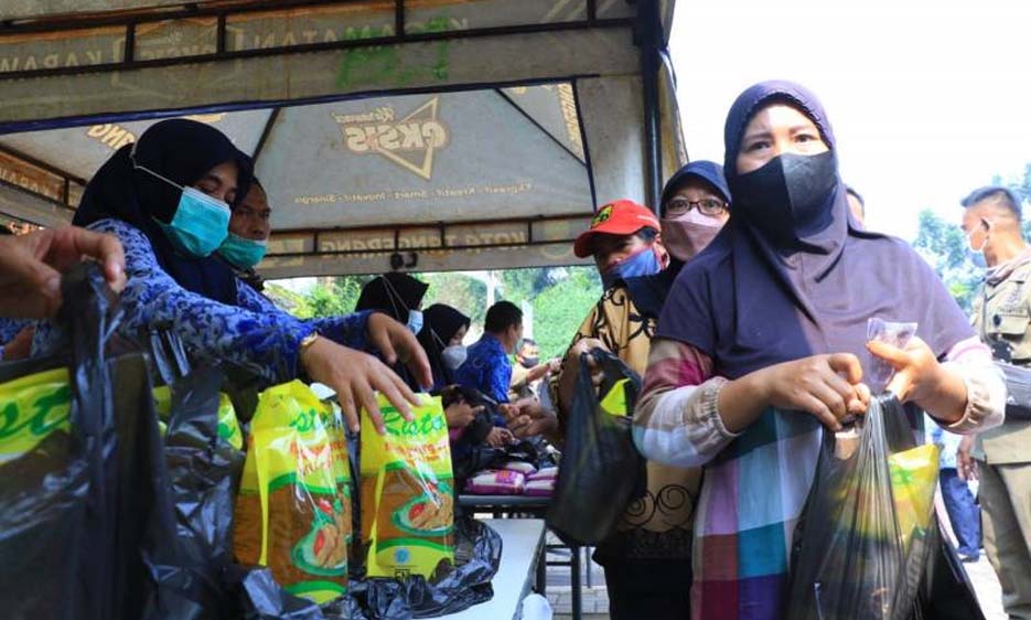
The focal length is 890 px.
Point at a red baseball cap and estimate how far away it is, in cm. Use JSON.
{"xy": [615, 224], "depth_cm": 201.7}
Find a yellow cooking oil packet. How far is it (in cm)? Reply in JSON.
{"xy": [297, 493], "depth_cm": 111.9}
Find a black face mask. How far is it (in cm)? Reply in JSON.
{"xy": [787, 195], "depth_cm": 131.4}
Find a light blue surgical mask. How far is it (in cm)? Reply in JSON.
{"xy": [193, 218], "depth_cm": 150.1}
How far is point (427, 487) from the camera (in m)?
1.322
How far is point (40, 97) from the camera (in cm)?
274.7
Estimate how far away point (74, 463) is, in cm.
86.0
